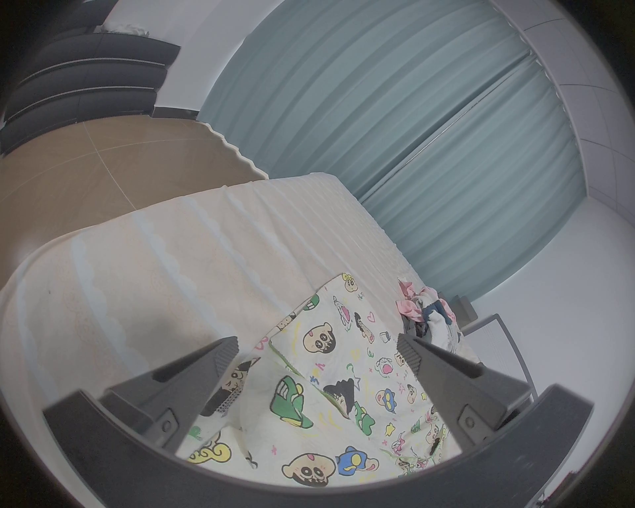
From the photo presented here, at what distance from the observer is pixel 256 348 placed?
154mm

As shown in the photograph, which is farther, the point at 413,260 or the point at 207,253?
the point at 413,260

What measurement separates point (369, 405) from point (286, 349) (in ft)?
0.518

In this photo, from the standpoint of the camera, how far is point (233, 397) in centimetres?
10.6

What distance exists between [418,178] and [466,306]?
148.3cm

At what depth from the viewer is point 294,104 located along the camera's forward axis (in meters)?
1.010

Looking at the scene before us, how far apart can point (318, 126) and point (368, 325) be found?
1.312 metres

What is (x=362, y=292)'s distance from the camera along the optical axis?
0.380 m

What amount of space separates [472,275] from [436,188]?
1.026 m

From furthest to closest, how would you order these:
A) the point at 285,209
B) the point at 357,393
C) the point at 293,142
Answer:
the point at 293,142
the point at 285,209
the point at 357,393

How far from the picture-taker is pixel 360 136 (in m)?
1.042

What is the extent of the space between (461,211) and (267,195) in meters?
1.507

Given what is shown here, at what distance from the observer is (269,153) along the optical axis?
1.261 meters

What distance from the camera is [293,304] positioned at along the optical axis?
22.6 cm

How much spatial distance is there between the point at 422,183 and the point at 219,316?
1428mm

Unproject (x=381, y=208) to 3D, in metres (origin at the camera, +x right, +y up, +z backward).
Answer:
(0.506, 0.357, -1.269)

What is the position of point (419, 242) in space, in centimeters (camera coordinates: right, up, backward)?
(88.8, 9.9, -133.5)

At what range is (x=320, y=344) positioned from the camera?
20.4 cm

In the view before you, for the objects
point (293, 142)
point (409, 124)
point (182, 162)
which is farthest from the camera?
point (293, 142)

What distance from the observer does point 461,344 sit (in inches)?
36.48

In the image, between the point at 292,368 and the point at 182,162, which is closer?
the point at 292,368

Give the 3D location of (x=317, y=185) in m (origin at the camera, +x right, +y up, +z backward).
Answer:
(0.005, 0.283, -0.677)

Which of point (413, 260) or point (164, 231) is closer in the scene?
point (164, 231)
